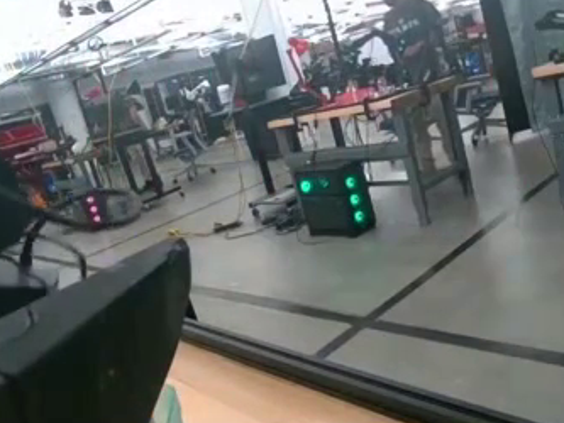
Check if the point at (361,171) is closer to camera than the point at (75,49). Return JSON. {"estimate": true}
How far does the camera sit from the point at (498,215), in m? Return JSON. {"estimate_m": 3.24}
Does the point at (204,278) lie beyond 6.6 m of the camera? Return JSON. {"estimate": false}
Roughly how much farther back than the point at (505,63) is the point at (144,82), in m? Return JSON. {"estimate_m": 1.13}
